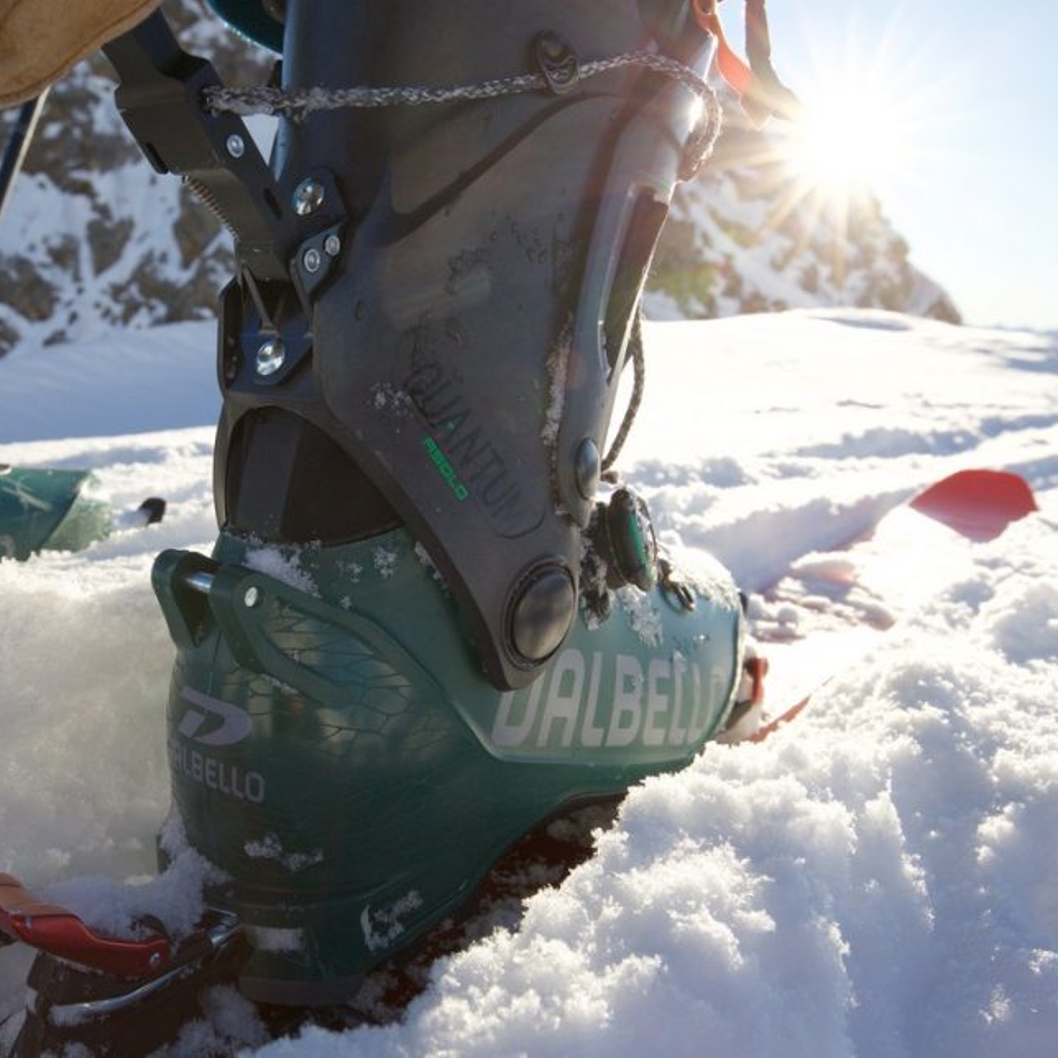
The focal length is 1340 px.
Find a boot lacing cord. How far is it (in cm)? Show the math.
Position in the image: (467, 92)
Edges: (204, 97), (713, 97)
Span in the image = 713 - 204 = 509 px
Real span ≈ 13.8 cm
Depth = focal length · real span / span in the image = 1340 · 13.8 / 509 = 36.3 cm
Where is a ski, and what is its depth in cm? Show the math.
Position in the image: (887, 584)
Edges: (731, 735), (1014, 473)
Span in the image = √((1014 - 731)² + (735 - 473)²) = 386 px
Real span ≈ 21.9 cm
Depth = focal length · real span / span in the image = 1340 · 21.9 / 386 = 76.0 cm
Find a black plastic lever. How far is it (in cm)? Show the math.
Position in the image: (202, 143)
Edges: (128, 32), (289, 278)
Span in the image = √((289 - 128)² + (278 - 32)²) = 294 px
Real span ≈ 7.7 cm
Depth = focal length · real span / span in the image = 1340 · 7.7 / 294 = 35.1 cm
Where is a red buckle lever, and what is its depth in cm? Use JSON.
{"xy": [58, 927], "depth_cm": 32.0}
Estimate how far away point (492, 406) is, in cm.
38.4
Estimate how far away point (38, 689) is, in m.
0.423
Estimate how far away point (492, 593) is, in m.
0.384
